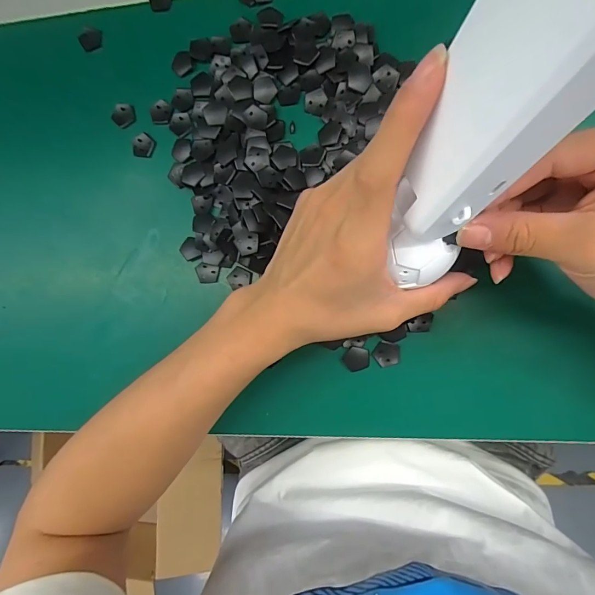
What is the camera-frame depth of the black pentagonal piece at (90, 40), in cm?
30.4
